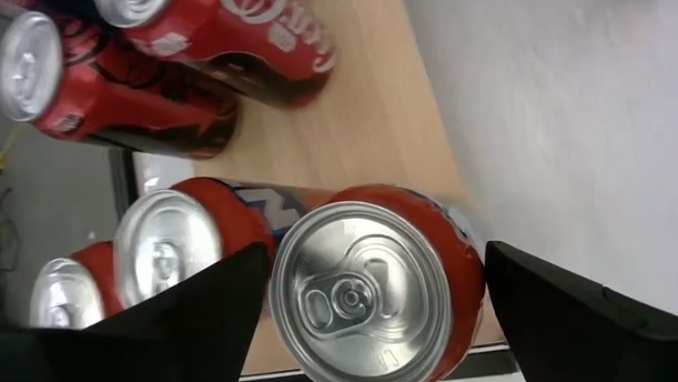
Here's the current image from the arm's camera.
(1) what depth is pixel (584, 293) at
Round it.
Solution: 7 cm
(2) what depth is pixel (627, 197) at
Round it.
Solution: 29 cm
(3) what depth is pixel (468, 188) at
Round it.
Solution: 34 cm
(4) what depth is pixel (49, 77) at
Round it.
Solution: 17 cm
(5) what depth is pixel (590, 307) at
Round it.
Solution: 7 cm
